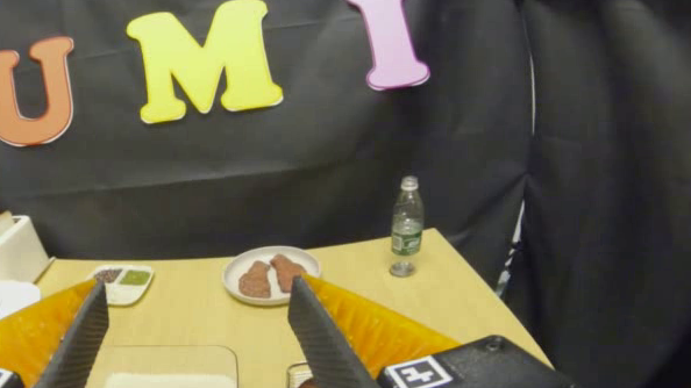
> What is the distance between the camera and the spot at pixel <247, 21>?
Roughly 0.78 m
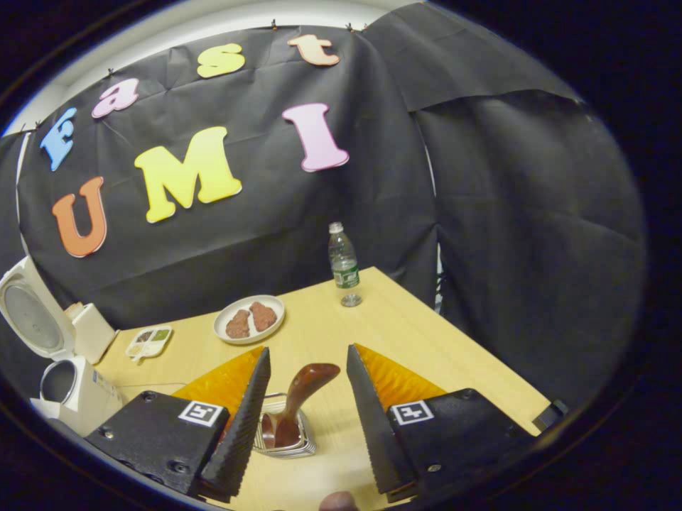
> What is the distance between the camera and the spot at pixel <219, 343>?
Roughly 0.46 m
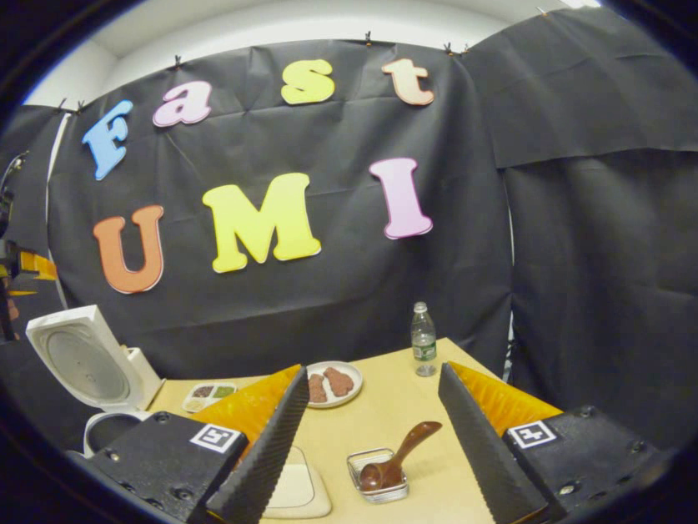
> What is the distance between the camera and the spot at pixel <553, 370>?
Roughly 0.72 m
